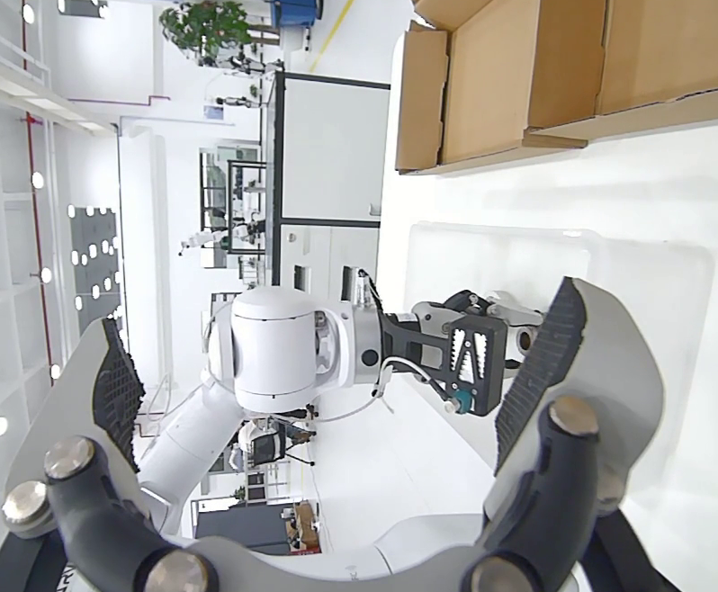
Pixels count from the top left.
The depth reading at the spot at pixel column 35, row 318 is 5.50 m.
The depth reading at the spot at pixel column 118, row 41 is 5.32 m.
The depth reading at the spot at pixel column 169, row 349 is 6.15 m.
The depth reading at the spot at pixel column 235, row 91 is 5.60 m.
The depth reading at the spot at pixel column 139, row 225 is 5.78 m.
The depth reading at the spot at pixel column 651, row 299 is 0.33 m.
